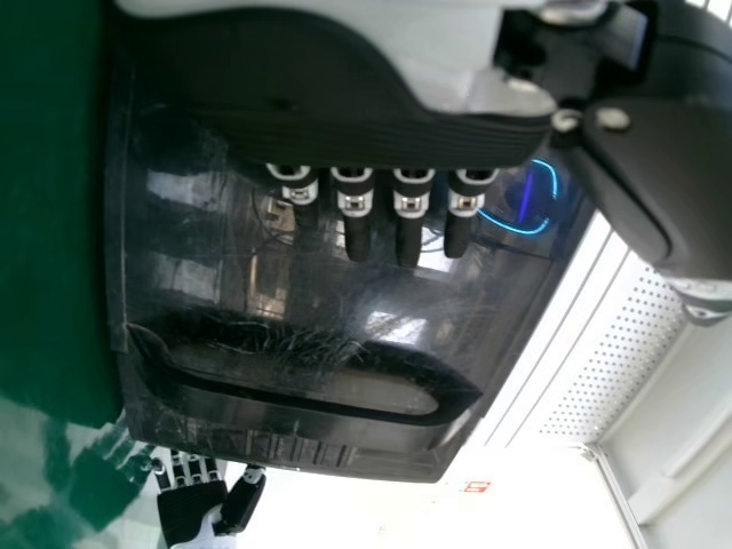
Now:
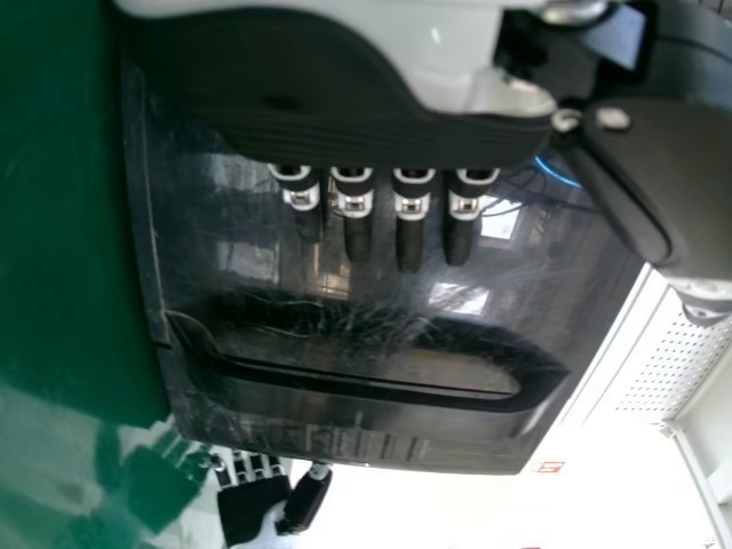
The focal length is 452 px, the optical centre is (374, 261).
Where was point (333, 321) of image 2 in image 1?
[277, 341]
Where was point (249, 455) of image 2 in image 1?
[188, 461]
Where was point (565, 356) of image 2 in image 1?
[479, 379]
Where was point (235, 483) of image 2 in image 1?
[173, 486]
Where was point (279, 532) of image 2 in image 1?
[217, 533]
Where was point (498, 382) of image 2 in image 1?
[419, 401]
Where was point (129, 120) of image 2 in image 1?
[111, 153]
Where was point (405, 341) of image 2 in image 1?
[339, 361]
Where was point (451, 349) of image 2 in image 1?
[378, 370]
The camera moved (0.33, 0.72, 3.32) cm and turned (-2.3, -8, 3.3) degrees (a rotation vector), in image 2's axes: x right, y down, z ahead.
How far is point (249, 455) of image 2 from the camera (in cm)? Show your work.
In image 1: (188, 461)
Lens distortion: too large to triangulate
Estimated depth ≈ 40.9 cm
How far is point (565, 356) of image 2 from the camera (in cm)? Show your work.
In image 1: (479, 379)
Lens distortion: too large to triangulate
Estimated depth ≈ 22.5 cm
